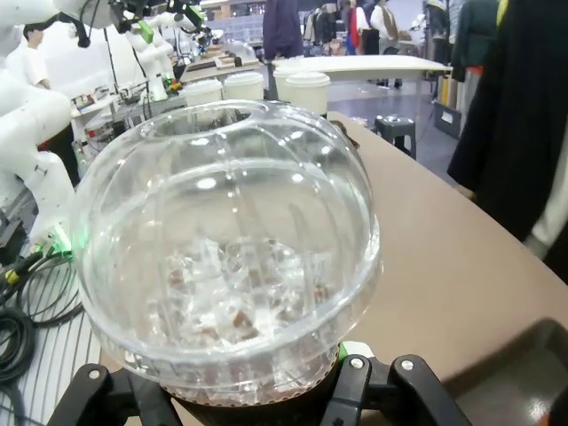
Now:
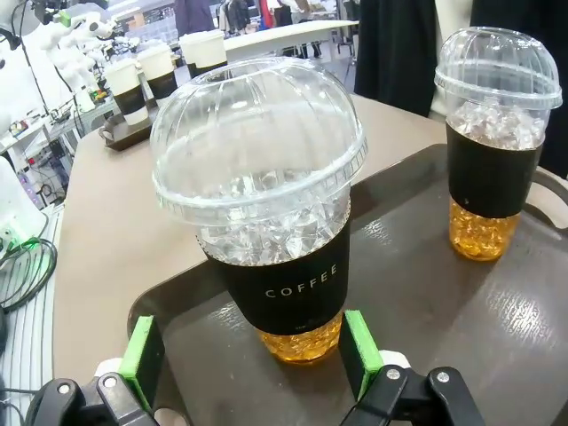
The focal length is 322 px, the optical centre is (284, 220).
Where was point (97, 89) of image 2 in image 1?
[172, 77]
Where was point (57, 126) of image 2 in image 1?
[124, 107]
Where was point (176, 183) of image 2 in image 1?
moved
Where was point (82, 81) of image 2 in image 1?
[158, 67]
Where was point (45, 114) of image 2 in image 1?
[114, 92]
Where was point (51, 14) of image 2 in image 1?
[130, 22]
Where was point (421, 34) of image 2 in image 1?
[548, 148]
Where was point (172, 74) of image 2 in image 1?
hidden
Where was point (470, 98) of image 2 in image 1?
out of view
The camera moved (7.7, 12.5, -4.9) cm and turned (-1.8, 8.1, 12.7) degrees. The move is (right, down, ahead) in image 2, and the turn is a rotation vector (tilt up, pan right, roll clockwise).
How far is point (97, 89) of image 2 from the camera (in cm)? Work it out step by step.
In image 1: (172, 77)
Lens distortion: too large to triangulate
Estimated depth ≈ 210.4 cm
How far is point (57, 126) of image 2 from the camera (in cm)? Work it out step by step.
In image 1: (124, 107)
Lens distortion: too large to triangulate
Estimated depth ≈ 195.8 cm
